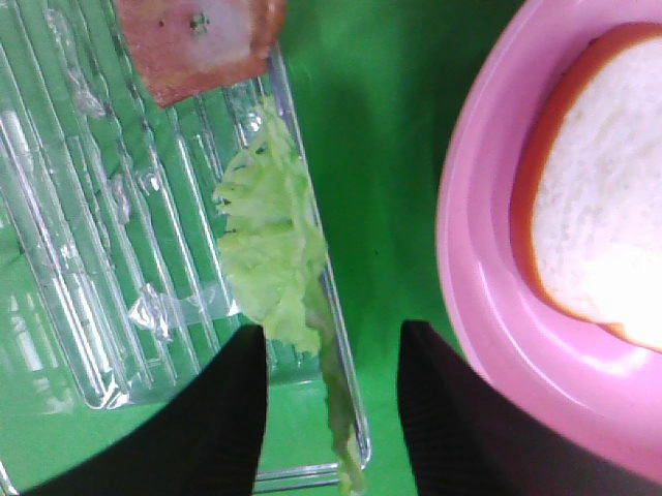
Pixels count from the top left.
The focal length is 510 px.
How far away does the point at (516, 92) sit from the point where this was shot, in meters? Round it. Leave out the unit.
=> 0.16
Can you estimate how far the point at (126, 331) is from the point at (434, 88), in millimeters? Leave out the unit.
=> 154
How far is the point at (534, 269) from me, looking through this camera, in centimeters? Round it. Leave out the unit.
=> 17
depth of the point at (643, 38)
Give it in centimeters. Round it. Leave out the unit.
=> 15
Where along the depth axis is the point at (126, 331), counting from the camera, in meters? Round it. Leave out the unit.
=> 0.21
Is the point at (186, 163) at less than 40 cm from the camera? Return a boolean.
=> True
